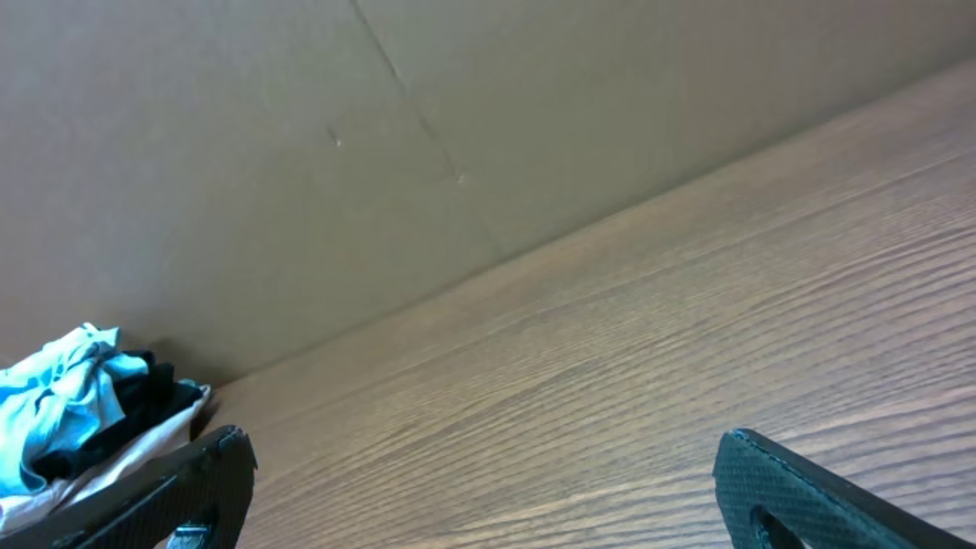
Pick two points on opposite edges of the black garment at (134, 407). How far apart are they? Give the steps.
True size ~ 17.7 cm
Edge pixels: (72, 477), (172, 366)
Apparent size = sqrt((172 - 72)**2 + (477 - 366)**2) = 149 px
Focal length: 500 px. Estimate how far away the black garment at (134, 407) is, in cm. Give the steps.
Depth = focal length * true size / apparent size = 500 * 17.7 / 149 = 59.4 cm
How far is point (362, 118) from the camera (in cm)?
55.8
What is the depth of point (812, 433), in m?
0.261
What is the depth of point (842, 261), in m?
0.355
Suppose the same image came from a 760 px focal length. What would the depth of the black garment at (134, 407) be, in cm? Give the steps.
Depth = focal length * true size / apparent size = 760 * 17.7 / 149 = 90.3 cm
